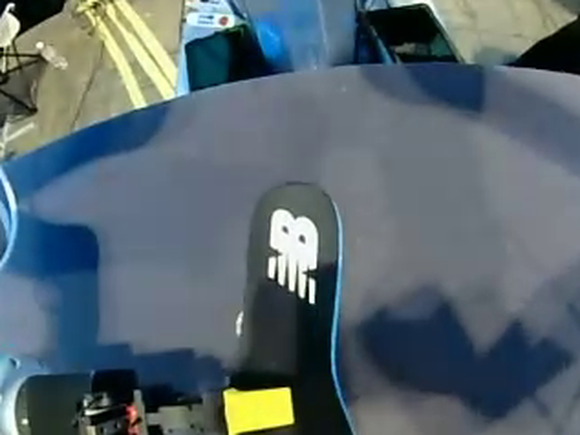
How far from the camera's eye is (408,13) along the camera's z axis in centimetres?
97.7

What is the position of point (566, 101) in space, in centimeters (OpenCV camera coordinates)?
(38.3, -19.4, 43.6)

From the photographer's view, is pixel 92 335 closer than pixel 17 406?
No

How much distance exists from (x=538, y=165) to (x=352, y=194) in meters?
0.247

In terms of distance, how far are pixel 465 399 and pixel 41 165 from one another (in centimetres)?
68.6

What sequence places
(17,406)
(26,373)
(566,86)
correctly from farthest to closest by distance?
(566,86), (26,373), (17,406)

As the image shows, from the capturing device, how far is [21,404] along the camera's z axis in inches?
7.55

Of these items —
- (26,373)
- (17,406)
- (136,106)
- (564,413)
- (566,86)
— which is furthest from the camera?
(136,106)

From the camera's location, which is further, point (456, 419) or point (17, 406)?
point (456, 419)

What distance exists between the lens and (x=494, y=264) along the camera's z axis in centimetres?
39.5

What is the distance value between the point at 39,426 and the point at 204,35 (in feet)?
3.705

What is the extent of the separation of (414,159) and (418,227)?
0.083 metres

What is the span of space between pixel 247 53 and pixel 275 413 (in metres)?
1.077

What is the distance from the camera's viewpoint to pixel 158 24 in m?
1.606

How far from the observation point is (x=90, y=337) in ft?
1.456

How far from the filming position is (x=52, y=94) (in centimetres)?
163.0

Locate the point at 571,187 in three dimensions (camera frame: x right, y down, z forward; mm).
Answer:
(356, -62, 404)

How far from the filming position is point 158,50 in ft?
5.087

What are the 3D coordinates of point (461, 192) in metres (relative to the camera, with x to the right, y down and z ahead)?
(0.198, -0.037, 0.422)

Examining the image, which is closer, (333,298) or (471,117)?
(333,298)

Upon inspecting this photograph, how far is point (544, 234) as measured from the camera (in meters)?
0.394

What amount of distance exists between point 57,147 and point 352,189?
456 mm

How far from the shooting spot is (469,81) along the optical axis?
46.0 cm
